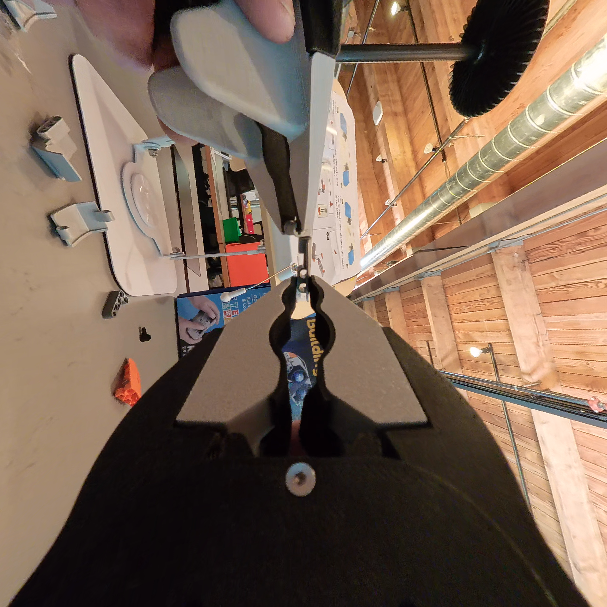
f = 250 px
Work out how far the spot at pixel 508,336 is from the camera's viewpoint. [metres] ~2.80 m
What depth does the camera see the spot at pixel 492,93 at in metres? ~0.98 m
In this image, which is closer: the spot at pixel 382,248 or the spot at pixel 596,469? the spot at pixel 596,469
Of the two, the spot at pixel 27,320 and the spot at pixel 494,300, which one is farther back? the spot at pixel 494,300
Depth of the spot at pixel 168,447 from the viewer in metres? ~0.06 m
